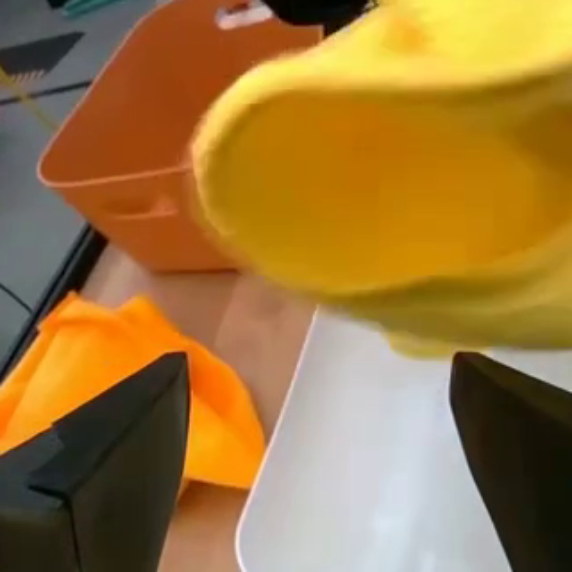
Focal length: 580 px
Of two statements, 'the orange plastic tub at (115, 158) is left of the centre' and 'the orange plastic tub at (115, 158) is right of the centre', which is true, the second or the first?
the first

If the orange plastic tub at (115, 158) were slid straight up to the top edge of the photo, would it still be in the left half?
yes

